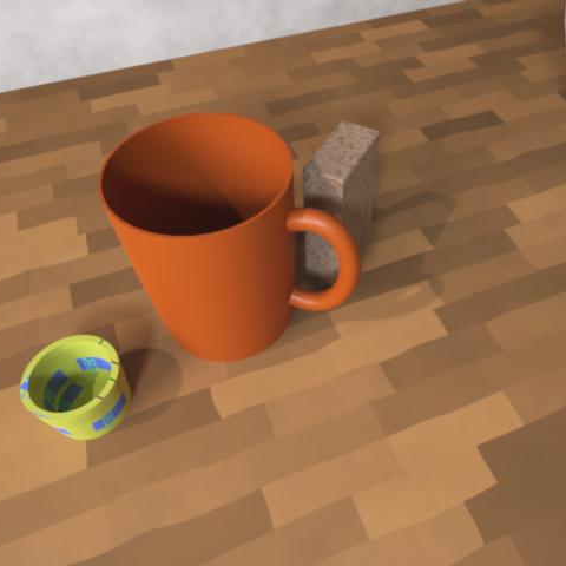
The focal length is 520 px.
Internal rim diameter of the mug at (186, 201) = 3.0 in
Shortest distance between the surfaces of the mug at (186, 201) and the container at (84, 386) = 1.0 in
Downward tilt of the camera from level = 52°
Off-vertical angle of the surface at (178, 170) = 2°
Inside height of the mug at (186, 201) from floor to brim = 3.8 in
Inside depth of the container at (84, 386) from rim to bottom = 1.0 in
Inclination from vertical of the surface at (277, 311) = 4°
